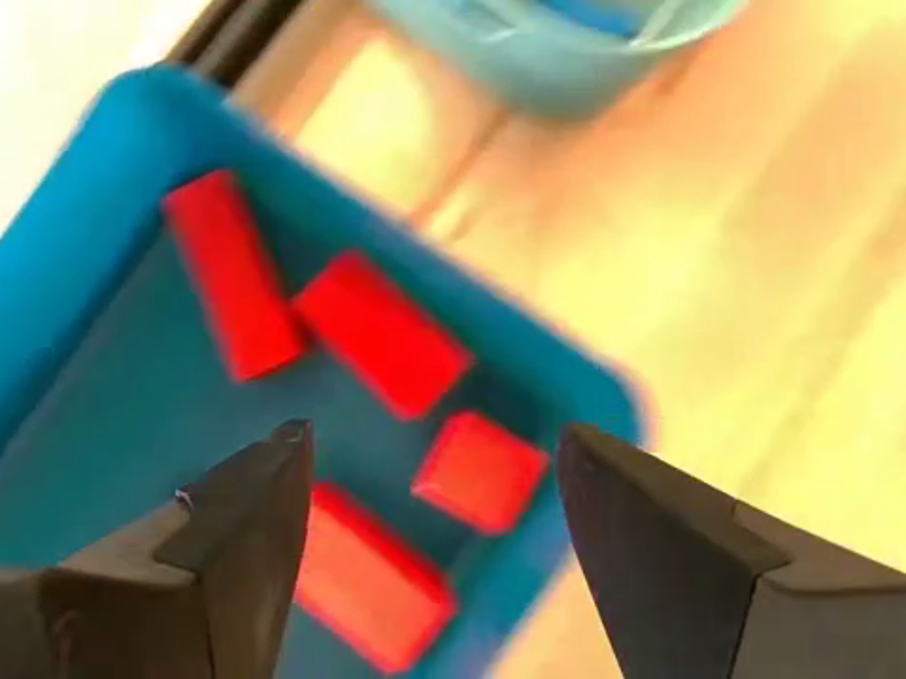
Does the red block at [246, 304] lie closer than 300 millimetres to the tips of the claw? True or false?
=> True.
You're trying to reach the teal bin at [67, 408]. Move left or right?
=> Left.
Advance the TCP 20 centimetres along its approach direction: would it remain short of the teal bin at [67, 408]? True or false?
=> False.
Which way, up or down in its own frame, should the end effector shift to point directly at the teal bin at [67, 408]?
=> Down.
